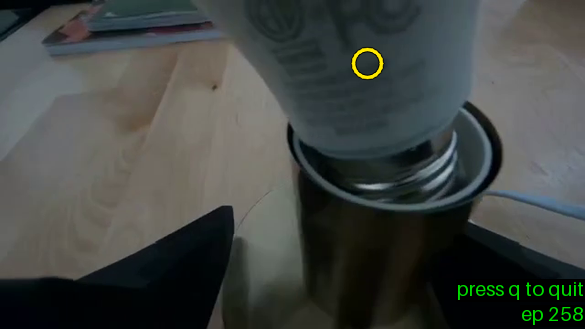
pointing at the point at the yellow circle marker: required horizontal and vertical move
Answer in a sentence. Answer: Move the gripper 0.0cm to the right and 5.4cm up.
